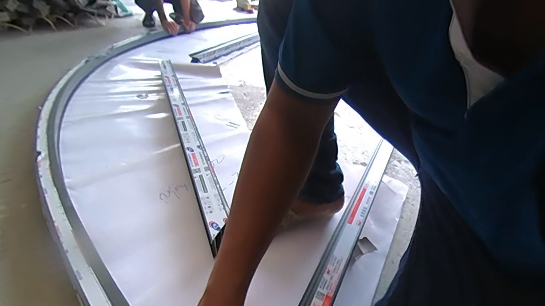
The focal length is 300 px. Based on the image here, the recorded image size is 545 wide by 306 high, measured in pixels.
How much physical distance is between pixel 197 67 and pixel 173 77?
0.938 feet

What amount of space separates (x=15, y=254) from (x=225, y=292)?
1.850 feet

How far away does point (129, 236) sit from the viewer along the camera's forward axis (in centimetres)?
65.6

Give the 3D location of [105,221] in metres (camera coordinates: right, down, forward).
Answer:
(-0.381, 0.157, 0.677)

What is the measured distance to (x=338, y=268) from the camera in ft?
1.611

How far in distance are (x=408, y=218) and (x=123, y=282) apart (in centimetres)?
65.8

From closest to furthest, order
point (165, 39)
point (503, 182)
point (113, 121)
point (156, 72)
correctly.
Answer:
1. point (503, 182)
2. point (113, 121)
3. point (156, 72)
4. point (165, 39)

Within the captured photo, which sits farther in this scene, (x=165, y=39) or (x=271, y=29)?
(x=165, y=39)

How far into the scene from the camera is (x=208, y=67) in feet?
5.227

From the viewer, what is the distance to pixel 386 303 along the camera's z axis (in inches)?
15.24

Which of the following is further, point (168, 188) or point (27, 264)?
point (168, 188)

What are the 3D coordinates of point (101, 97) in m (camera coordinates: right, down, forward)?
(-0.730, -0.235, 1.263)

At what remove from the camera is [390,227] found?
703 mm

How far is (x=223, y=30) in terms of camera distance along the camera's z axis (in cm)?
247.2

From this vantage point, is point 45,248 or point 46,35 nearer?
point 45,248

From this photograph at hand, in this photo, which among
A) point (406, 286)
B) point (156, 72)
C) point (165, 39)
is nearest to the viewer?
point (406, 286)

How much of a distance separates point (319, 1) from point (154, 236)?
0.605 metres

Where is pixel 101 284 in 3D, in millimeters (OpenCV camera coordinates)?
(-289, 223, 501)

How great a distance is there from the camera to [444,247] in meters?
0.358

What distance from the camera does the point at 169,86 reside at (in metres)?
1.197

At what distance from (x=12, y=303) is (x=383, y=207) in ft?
2.638

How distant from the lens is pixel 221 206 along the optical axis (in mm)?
659

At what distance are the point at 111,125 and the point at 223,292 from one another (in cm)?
93.0
